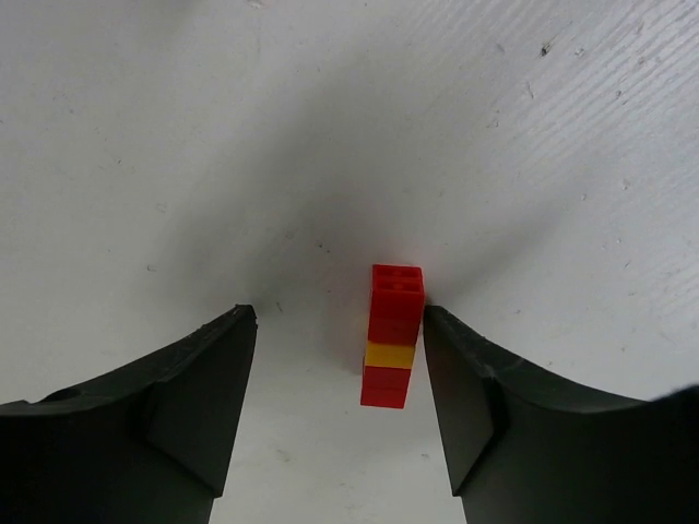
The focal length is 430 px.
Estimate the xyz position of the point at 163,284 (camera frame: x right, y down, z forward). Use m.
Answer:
(-0.066, 0.006, 0.149)

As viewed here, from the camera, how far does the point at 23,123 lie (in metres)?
0.12

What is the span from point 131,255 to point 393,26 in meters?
0.11

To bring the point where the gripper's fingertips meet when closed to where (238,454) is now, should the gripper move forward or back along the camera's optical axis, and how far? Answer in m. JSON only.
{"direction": "forward", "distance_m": 0.049}

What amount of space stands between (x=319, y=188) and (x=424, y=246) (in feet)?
0.12

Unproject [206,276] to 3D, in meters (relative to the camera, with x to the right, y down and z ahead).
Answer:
(-0.050, 0.003, 0.147)

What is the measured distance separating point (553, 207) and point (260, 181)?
8.8 cm

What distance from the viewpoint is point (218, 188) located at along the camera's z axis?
0.13 meters

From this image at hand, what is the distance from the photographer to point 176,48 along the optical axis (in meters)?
0.11

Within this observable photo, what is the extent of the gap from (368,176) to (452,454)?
0.08 metres

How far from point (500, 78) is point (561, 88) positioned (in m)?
0.02

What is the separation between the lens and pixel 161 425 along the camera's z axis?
0.264 ft

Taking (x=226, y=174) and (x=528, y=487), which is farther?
(x=226, y=174)

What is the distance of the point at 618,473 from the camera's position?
4.7cm

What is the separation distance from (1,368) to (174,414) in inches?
5.67

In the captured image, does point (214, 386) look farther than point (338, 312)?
No

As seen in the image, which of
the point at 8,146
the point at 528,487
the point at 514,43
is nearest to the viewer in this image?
the point at 528,487

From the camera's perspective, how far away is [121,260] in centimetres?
14.5

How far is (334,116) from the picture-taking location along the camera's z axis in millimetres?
117

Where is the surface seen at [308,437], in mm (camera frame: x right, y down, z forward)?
(-20, 75, 189)

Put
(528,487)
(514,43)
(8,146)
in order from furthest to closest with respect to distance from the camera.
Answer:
1. (8,146)
2. (514,43)
3. (528,487)

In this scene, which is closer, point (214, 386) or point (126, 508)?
point (126, 508)

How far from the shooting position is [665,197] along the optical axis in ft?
0.40

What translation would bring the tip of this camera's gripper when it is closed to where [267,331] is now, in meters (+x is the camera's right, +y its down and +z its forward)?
(-0.026, 0.007, 0.008)

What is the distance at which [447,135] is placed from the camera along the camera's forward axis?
0.12 m

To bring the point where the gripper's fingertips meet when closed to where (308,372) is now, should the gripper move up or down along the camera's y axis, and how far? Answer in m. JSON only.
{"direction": "down", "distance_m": 0.025}

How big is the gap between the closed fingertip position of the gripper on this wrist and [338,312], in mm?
2
